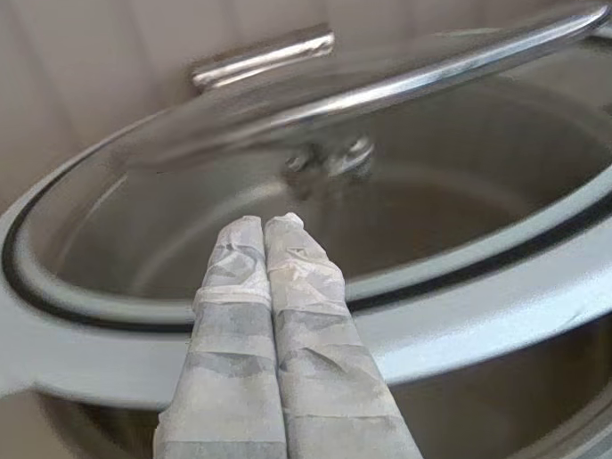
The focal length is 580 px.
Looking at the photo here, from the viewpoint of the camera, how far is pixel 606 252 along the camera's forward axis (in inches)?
6.26

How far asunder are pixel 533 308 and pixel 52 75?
397mm

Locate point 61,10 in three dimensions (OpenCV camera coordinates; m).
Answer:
(-0.178, -0.160, 0.409)

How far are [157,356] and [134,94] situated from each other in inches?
13.46

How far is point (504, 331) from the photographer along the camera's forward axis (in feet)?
0.484

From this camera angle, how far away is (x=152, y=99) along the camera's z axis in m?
0.470

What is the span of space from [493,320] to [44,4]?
391mm

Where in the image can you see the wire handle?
[400,86]

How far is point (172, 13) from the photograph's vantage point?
1.463ft

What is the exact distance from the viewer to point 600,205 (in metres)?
0.179

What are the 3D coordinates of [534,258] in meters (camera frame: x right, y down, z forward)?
(0.059, 0.008, 0.163)

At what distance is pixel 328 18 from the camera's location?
504 millimetres

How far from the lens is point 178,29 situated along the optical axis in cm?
45.3

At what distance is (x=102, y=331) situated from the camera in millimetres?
181

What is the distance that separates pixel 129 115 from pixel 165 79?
0.041 m
